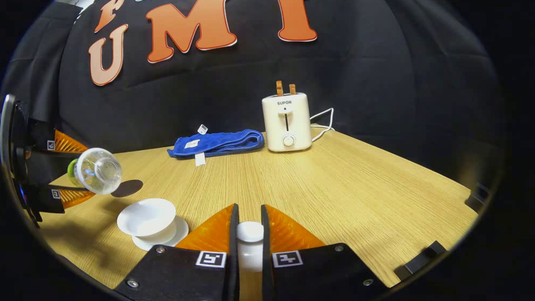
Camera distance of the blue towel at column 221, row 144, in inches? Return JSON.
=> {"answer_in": 21.6}
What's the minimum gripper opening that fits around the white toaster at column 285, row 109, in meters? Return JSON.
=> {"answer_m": 0.123}
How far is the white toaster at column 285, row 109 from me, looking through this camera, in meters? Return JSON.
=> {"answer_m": 0.437}
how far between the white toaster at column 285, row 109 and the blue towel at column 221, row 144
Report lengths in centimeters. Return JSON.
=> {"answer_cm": 24.0}
